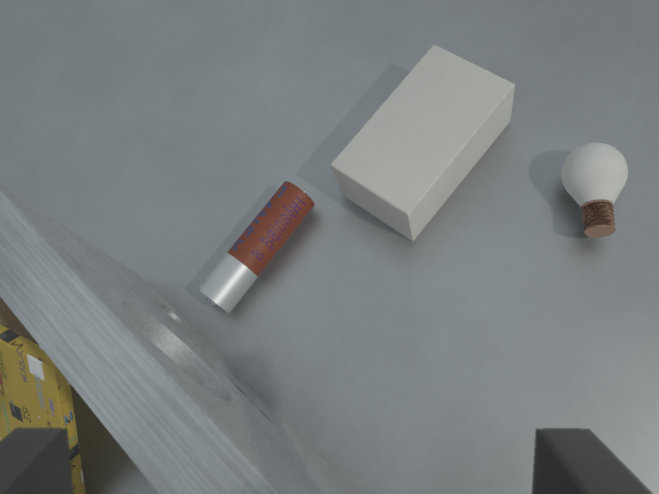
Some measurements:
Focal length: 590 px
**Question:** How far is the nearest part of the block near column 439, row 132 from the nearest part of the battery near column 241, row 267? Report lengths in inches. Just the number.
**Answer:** 0.5

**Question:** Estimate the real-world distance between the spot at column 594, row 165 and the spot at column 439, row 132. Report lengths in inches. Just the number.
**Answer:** 2.5

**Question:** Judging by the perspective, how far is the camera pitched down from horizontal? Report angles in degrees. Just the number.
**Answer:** 65

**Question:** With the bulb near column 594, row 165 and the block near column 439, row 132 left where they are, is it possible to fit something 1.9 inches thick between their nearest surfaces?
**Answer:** No

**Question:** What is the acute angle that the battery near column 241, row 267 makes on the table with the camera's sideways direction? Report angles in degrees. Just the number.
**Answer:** 52

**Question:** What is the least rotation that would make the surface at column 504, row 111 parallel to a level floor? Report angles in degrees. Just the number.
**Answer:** 90

